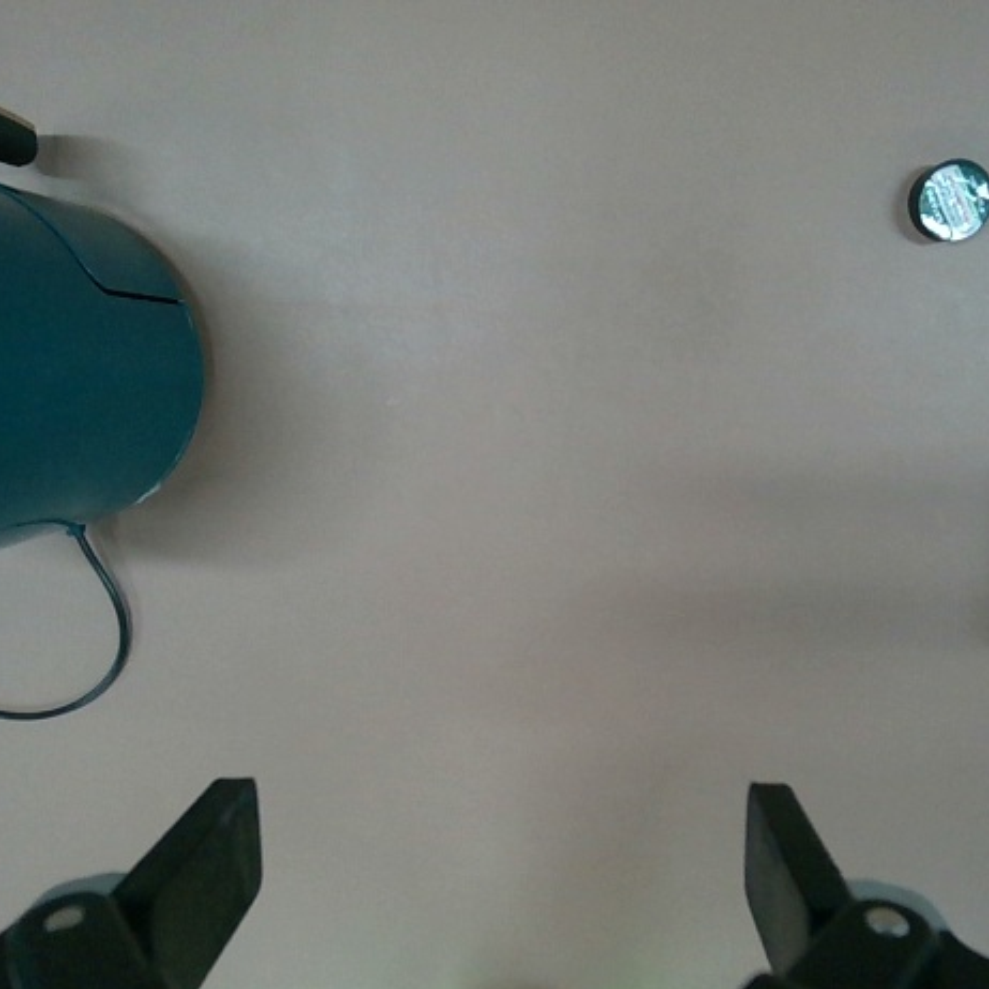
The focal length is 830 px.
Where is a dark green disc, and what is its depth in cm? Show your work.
Location: (951, 204)
Endpoints: (951, 161), (951, 242)
Size in the image = 242 - 161 = 81 px
Actual size: about 5.4 cm
Distance = focal length * actual size / size in the image = 830 * 5.4 / 81 = 55.3 cm
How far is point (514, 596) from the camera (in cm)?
64.2
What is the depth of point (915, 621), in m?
0.643
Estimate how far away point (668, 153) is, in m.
0.584
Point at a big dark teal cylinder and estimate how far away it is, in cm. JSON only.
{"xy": [16, 386], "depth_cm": 40.1}
